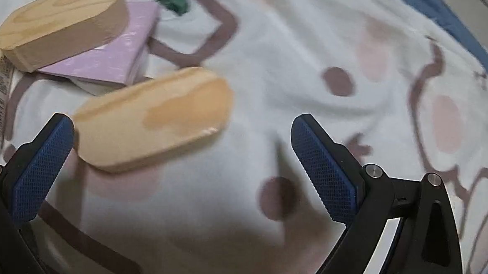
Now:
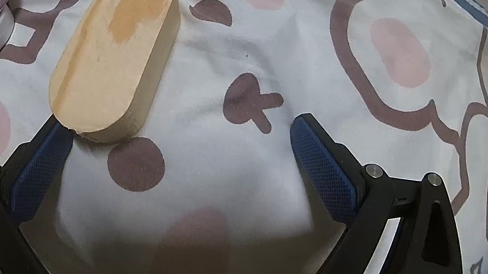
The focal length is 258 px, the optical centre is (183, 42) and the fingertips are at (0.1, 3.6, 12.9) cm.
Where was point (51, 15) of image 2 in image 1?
[196, 58]
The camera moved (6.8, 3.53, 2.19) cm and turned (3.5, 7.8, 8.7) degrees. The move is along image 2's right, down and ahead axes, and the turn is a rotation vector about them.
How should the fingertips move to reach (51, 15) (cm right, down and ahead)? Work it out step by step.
Match in image 1: (196, 58)
Lens distortion: too large to triangulate
Estimated depth ≈ 13.8 cm
Right of the camera ≈ -7.9 cm
Down from the camera ≈ -1.6 cm
Offset = (right, down, depth) - fingertips = (-7.9, -1.6, 13.8) - (0.1, 3.6, 12.9) = (-8.0, -5.2, 0.9) cm
Between the fingers? no
